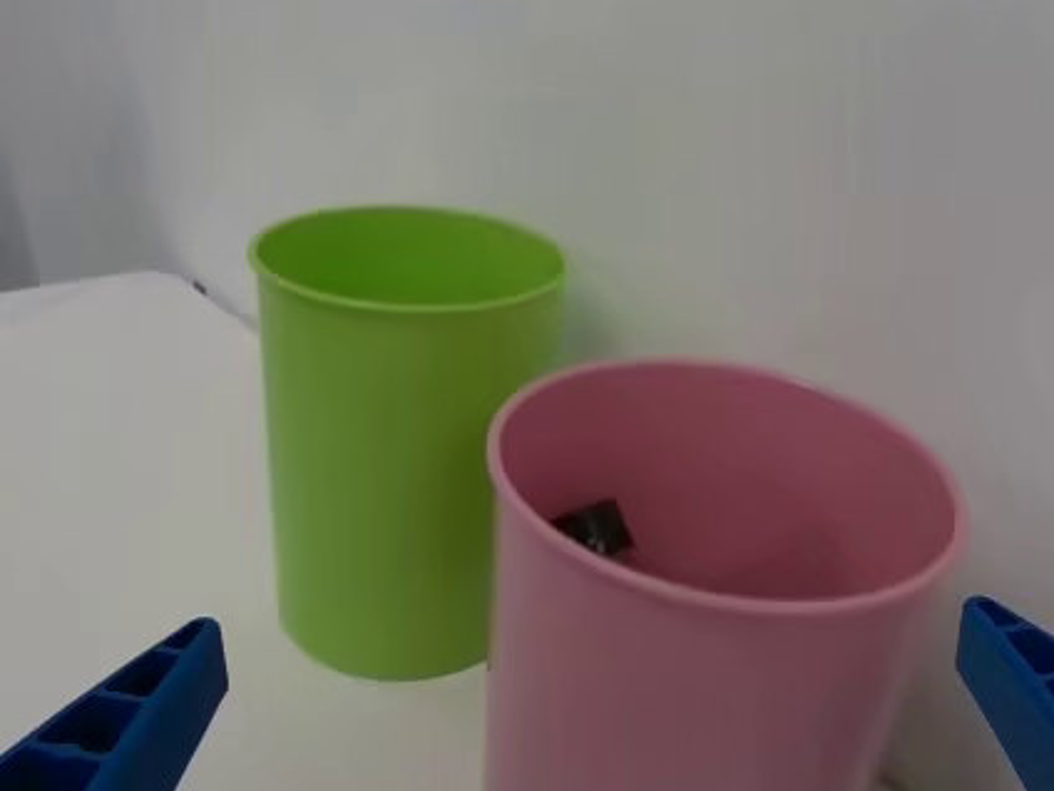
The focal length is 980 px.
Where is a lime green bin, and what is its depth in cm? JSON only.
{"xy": [384, 366], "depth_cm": 44.9}
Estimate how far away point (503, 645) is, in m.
0.34
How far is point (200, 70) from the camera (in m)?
0.87
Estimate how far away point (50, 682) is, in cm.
49.2
